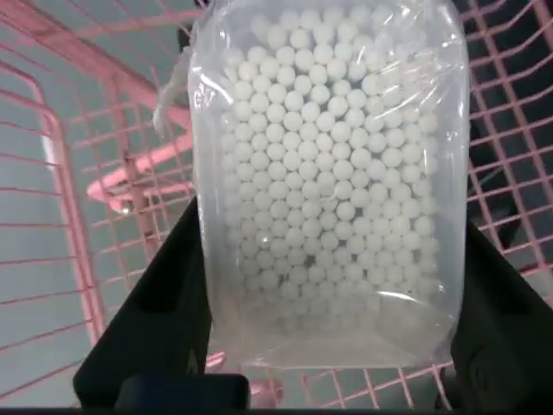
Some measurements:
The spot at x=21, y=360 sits 87.3cm from the camera.
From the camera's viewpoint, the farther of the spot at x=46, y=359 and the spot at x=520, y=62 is the spot at x=46, y=359.
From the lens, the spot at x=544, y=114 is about 39.9cm away.
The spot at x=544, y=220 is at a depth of 38.3cm.
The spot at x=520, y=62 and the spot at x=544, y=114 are 6.5cm apart.
